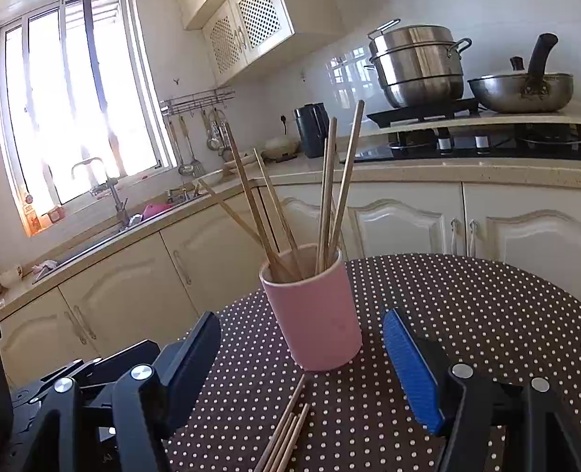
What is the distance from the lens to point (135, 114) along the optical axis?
138.2cm

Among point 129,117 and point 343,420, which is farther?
point 129,117

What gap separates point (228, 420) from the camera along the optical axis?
244mm

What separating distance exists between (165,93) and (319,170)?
3.669 feet

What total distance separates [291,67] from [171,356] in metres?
1.73

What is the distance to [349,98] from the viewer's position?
1.32 meters

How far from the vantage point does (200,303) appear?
3.531ft

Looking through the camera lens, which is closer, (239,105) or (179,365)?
(179,365)

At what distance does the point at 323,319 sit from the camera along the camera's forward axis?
0.831 feet

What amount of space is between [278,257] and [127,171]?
4.845 ft

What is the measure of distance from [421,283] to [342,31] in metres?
1.27

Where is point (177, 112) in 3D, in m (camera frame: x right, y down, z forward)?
(-0.640, -0.690, 1.441)

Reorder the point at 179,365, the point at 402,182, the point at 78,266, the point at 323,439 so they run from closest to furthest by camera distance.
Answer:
the point at 179,365 < the point at 323,439 < the point at 402,182 < the point at 78,266

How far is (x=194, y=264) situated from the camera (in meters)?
1.04

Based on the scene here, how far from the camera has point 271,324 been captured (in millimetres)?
381

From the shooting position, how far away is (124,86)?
4.290 ft

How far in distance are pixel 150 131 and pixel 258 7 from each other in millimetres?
892

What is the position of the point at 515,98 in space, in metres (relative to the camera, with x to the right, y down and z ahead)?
(0.512, -0.321, 0.459)

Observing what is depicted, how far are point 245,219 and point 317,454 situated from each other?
40.37 inches

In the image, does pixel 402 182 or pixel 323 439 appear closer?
pixel 323 439

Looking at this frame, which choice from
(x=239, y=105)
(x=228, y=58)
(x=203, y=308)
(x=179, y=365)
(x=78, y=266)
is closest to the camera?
(x=179, y=365)

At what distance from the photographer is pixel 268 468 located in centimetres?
18.0

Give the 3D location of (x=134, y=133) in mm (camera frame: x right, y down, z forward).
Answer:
(-888, -578, 1398)
